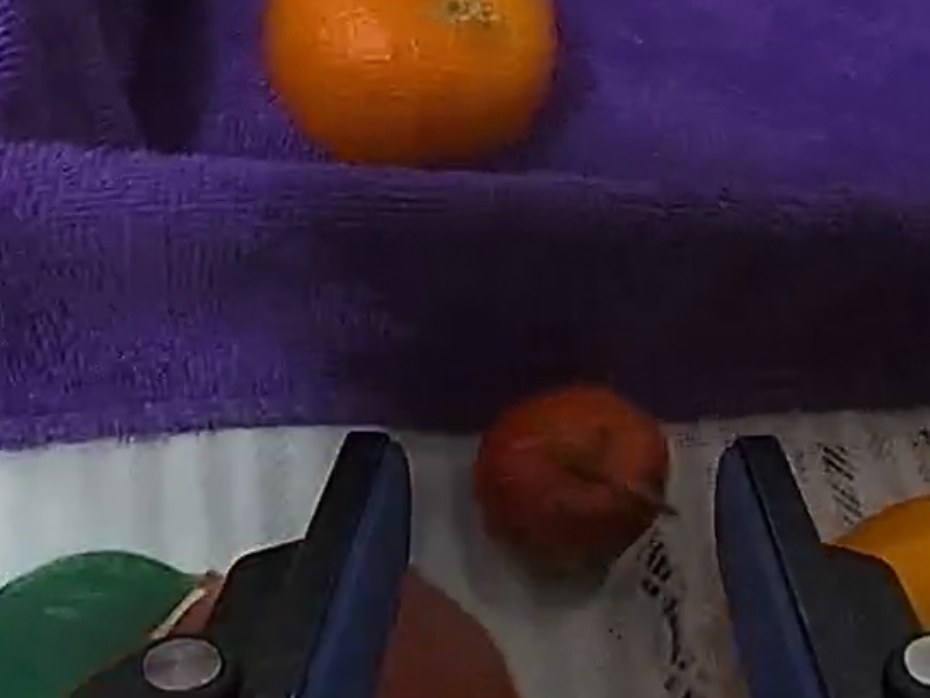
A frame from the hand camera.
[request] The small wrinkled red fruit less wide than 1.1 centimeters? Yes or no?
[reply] No
